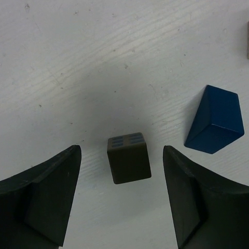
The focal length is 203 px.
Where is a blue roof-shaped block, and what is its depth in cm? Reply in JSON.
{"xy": [215, 121], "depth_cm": 15.0}
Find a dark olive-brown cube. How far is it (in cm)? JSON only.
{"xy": [128, 165], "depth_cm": 15.1}
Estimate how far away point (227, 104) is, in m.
0.162
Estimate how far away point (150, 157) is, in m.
0.183
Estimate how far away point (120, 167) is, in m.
0.151
